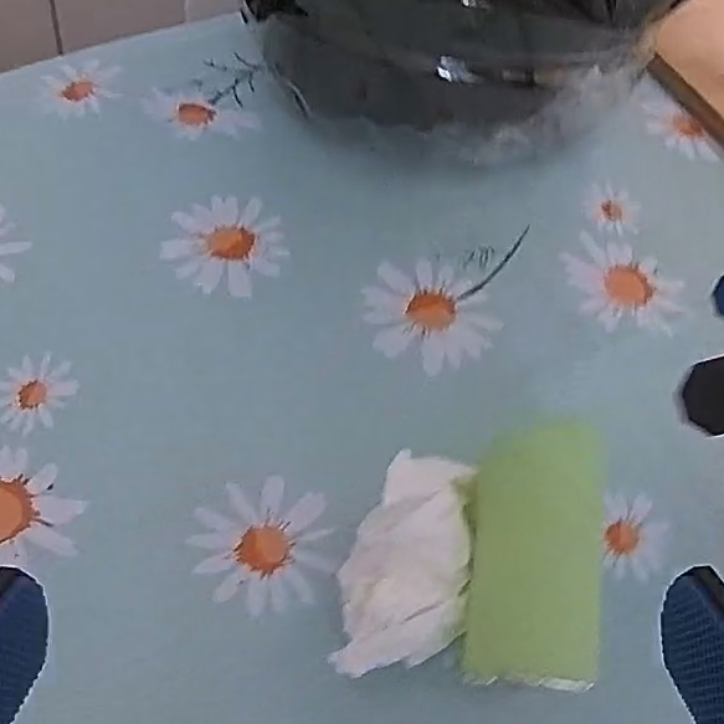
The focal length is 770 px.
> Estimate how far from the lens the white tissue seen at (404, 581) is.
Its depth is about 23.1 cm.
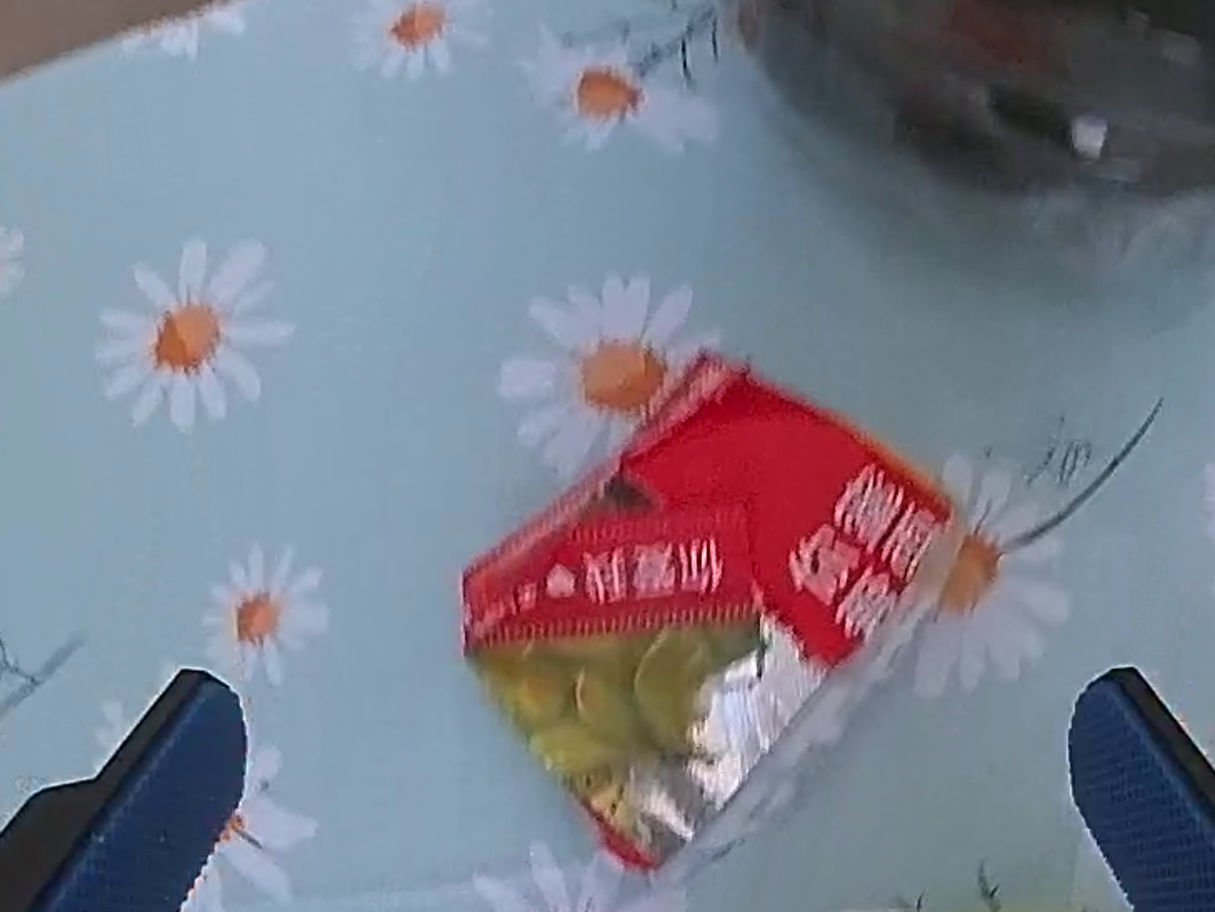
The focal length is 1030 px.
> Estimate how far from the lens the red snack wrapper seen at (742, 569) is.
Its depth is about 23.7 cm.
